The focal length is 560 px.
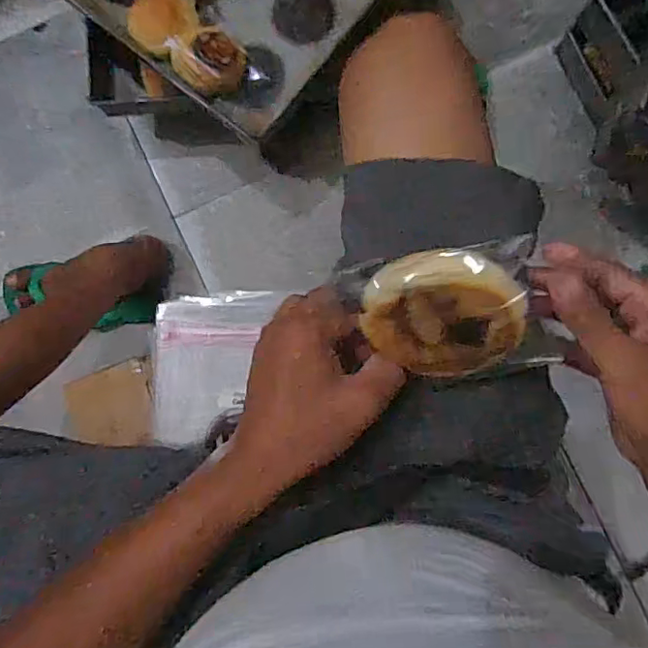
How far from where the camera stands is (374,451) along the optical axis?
1.256 ft

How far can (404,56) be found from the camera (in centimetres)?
40.8

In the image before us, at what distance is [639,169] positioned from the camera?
0.84m

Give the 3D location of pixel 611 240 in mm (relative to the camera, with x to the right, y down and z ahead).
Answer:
(479, -145, 936)

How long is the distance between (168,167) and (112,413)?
0.52m

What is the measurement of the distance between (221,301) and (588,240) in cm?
71.5

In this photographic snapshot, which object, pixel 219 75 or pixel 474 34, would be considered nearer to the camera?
pixel 219 75

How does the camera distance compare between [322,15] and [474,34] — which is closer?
[322,15]

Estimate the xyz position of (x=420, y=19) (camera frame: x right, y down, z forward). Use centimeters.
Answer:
(7.2, -22.9, 39.8)

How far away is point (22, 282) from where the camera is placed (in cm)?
82.2

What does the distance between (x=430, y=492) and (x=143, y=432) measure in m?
0.27

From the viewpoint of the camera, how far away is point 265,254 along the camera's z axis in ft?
2.98

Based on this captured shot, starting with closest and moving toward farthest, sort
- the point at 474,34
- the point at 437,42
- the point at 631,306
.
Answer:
the point at 631,306 < the point at 437,42 < the point at 474,34

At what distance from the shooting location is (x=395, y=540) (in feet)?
1.09

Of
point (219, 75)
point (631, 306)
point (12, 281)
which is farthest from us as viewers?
point (12, 281)

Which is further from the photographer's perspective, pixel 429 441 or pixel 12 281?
pixel 12 281

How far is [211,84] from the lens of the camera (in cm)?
70.8

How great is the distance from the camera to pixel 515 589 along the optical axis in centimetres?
28.1

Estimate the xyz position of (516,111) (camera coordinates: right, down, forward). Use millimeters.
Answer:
(329, -368, 932)

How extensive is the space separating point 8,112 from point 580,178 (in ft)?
3.18

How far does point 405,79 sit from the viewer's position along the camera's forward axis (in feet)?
1.37

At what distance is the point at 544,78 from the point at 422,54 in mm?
603

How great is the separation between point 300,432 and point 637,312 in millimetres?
223
